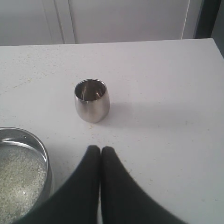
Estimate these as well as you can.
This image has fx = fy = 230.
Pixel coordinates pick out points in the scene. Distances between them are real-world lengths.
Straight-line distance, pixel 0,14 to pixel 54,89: 73.0 centimetres.
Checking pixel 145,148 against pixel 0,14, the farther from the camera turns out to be pixel 0,14.
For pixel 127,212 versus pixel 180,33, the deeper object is pixel 180,33.
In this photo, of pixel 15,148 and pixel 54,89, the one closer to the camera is pixel 15,148.
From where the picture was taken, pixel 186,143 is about 45.8 centimetres away.
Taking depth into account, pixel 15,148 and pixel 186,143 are 34.2 centimetres apart.
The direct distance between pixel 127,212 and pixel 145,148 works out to 39.6 centimetres.
